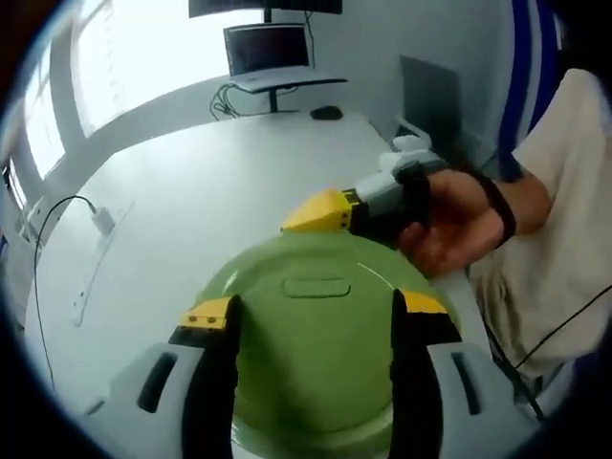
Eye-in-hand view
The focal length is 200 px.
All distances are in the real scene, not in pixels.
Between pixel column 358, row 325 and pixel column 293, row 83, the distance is 24.6 inches.
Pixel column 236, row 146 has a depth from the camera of 17.3 inches.
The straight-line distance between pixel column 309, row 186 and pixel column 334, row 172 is 2.3 inches.
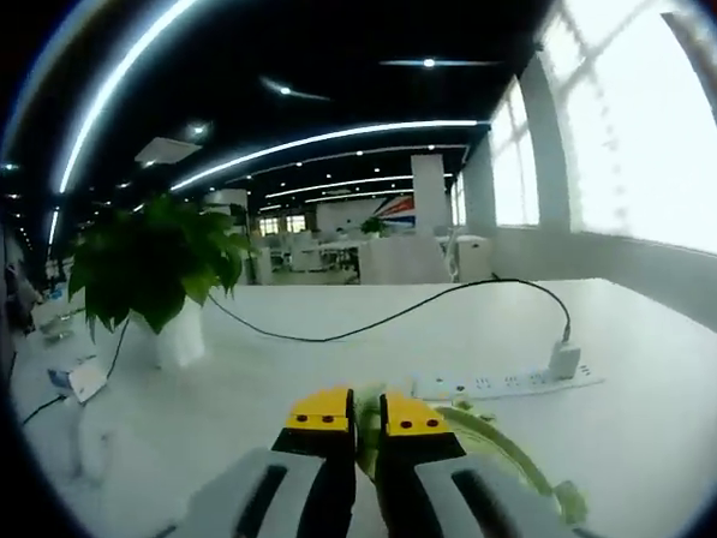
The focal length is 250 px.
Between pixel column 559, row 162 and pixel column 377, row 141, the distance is 134.9 inches.
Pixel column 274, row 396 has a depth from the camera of 11.9 inches.
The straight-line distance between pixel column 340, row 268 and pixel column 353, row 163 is 84.0 inches.
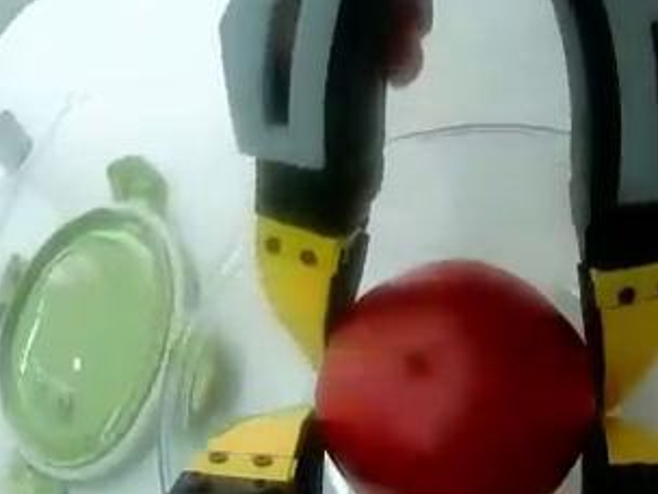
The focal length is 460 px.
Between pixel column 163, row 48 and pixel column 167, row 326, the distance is 10.9 inches.
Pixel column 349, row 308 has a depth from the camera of 5.0 inches.
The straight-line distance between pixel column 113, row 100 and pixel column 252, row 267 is 9.6 inches.
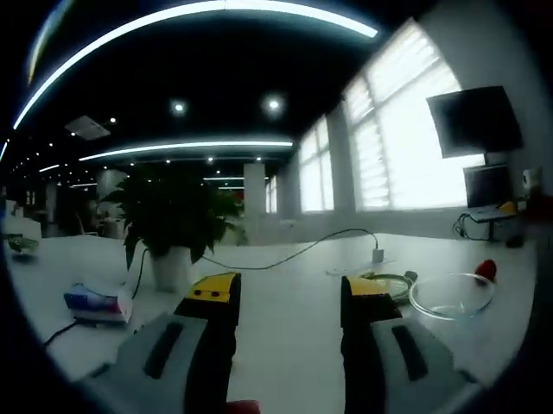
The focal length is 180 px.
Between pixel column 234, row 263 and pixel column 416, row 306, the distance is 25.7 inches.
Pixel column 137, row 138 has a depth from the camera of 122.8 inches.
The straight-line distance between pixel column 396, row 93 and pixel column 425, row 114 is 18.4 inches.
